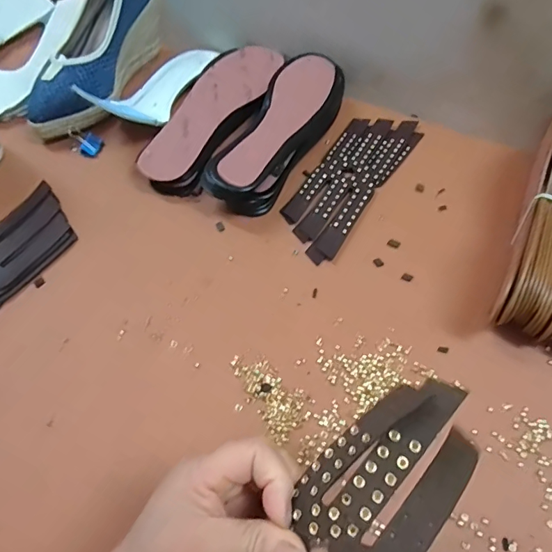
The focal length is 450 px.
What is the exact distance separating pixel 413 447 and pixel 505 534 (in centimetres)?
16.4

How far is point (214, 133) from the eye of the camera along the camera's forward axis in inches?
19.39

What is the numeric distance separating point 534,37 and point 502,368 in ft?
1.064

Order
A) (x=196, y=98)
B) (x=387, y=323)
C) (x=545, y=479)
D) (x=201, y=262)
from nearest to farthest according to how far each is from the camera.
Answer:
(x=545, y=479) → (x=387, y=323) → (x=201, y=262) → (x=196, y=98)

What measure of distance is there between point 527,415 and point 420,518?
194 mm

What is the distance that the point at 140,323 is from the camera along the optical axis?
1.314 ft

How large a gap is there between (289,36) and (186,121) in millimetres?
266

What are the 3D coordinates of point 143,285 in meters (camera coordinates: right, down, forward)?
(-0.122, 0.008, 0.422)

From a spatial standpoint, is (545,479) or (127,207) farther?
(127,207)

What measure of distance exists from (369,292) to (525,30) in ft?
0.987

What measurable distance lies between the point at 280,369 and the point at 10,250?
278 mm

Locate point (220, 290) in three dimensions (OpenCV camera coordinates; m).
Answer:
(-0.050, 0.013, 0.417)

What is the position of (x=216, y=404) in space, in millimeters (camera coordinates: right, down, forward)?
(-47, 101, 359)

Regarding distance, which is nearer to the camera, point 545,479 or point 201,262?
point 545,479

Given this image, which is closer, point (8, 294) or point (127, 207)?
point (8, 294)

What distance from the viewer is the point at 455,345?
0.378m

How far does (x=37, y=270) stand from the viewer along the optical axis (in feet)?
1.409

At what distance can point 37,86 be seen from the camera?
49.6 centimetres

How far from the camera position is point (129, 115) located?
1.650ft

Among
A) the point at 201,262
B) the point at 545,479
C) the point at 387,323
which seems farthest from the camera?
the point at 201,262

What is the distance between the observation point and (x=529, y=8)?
0.412 metres

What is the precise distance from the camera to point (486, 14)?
0.434 metres

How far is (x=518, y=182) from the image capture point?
470mm
